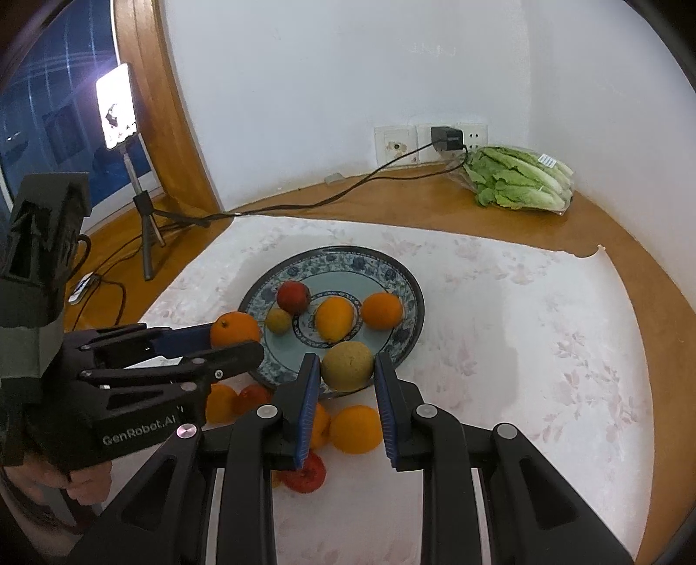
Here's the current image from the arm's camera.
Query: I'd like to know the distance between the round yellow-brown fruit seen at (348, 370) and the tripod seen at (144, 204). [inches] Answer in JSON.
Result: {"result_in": 18.7}
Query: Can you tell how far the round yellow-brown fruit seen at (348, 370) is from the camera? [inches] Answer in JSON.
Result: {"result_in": 4.4}
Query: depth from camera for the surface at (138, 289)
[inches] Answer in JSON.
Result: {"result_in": 14.0}
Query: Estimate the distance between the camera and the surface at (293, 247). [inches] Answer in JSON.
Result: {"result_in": 13.7}
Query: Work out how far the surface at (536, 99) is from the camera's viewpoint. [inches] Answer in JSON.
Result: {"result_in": 15.4}
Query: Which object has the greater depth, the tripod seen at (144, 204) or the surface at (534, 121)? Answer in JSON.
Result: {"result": "surface at (534, 121)"}
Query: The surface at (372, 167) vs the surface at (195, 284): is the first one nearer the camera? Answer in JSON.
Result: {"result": false}
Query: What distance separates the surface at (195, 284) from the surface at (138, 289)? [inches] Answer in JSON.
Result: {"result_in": 6.0}
